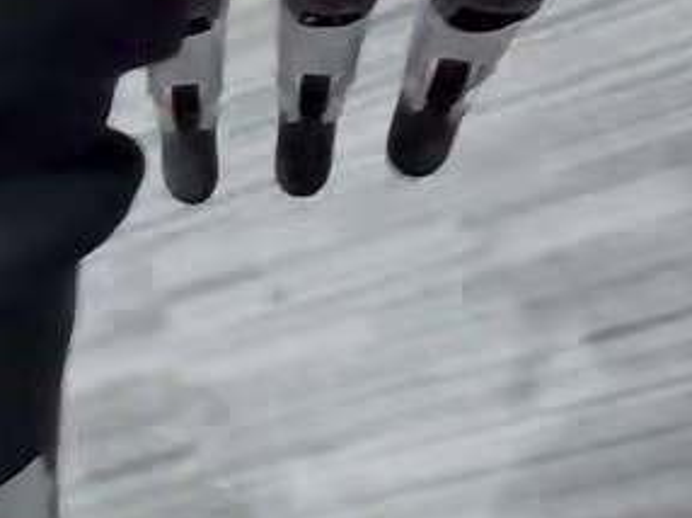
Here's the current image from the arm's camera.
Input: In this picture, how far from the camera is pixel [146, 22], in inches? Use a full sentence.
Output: The scene depth at pixel [146, 22] is 2.3 inches.
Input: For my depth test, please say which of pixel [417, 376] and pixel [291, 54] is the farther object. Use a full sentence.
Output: Measured from the camera, the farther of pixel [417, 376] and pixel [291, 54] is pixel [417, 376].
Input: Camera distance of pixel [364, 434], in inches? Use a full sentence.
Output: Looking through the camera, pixel [364, 434] is about 23.3 inches away.
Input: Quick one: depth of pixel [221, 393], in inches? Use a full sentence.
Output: The range from the camera to pixel [221, 393] is 24.4 inches.
